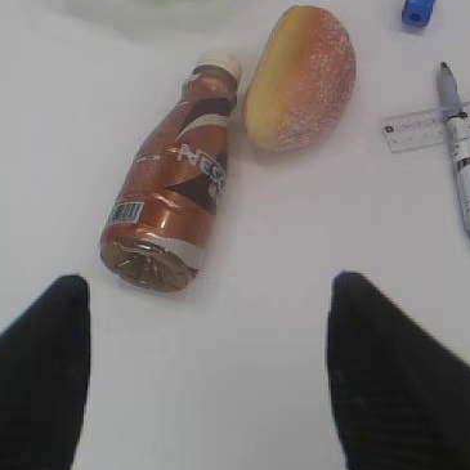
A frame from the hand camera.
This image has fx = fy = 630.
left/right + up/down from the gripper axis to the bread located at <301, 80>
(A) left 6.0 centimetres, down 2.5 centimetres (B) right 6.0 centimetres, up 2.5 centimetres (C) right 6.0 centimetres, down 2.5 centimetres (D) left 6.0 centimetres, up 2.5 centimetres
C
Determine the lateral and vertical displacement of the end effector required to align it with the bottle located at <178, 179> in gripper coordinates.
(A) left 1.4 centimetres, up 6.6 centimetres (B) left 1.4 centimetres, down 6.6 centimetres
B
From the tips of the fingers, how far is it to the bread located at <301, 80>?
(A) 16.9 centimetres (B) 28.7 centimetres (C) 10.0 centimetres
B
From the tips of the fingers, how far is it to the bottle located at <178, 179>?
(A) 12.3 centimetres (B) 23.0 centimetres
B
